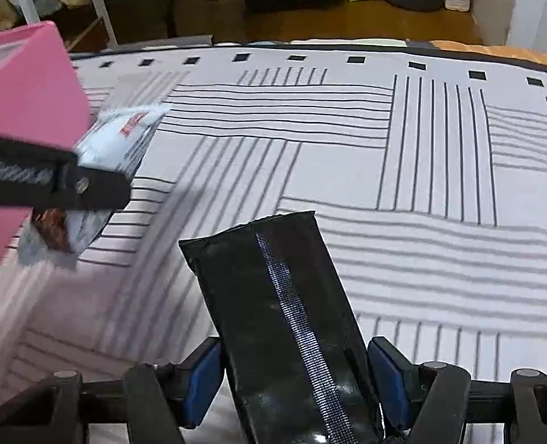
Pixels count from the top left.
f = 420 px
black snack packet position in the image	(283, 329)
